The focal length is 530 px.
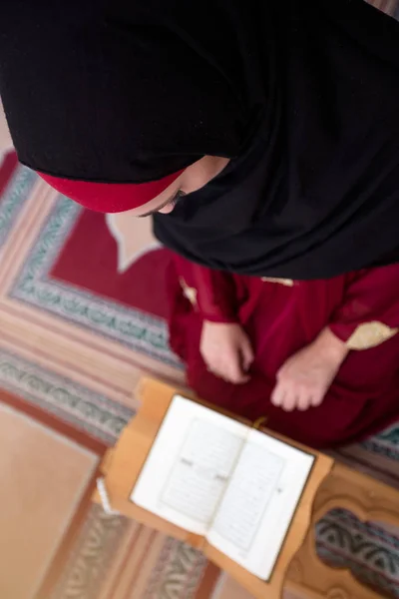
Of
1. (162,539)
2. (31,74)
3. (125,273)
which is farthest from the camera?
(125,273)

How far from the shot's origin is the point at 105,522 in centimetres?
107

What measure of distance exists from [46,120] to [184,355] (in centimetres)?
73

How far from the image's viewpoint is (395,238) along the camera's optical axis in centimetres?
68

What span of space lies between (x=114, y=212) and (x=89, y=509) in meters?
0.79

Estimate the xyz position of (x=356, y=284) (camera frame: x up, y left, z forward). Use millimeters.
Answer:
(23, -233, 792)

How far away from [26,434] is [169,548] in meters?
0.40

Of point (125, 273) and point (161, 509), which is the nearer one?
point (161, 509)

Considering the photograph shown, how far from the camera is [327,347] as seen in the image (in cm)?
85

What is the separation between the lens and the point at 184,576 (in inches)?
39.4

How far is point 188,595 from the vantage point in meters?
0.99

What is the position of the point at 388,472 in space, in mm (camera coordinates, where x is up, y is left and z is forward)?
(-324, -354, 998)

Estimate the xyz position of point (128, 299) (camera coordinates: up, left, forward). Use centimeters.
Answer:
(0, 16, 122)

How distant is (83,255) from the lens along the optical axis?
4.20ft

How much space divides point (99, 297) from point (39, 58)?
884 millimetres

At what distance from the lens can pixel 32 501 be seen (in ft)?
3.65

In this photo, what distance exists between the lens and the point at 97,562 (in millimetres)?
1040

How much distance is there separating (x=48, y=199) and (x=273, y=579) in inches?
40.1

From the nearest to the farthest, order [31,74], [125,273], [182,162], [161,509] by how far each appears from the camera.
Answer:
[31,74] → [182,162] → [161,509] → [125,273]

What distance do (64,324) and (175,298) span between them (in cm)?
33

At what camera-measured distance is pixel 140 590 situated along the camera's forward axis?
1010mm

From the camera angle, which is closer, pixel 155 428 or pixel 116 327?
pixel 155 428
